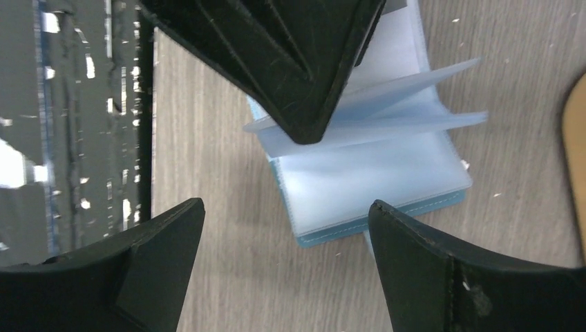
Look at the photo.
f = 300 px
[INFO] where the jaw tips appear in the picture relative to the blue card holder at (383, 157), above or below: below
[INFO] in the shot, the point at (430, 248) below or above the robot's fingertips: below
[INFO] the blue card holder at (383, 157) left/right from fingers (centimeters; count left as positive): -6
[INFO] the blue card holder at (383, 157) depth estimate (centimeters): 17
